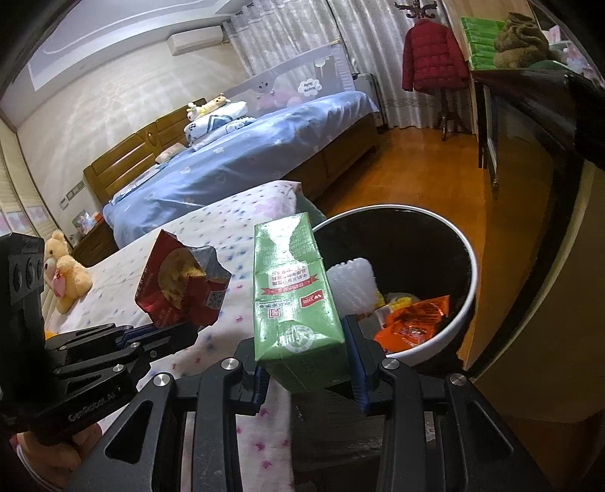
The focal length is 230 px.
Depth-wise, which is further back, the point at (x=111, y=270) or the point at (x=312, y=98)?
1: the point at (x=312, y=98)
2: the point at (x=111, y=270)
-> 1
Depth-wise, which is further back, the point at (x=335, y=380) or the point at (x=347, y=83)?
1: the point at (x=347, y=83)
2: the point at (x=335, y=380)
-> 1
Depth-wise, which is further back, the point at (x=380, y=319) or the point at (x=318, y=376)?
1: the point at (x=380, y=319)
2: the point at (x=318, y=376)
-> 1
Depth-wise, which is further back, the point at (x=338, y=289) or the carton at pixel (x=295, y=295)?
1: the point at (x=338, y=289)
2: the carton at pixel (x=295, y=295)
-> 1
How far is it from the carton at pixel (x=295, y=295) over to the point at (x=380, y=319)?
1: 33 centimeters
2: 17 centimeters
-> 2
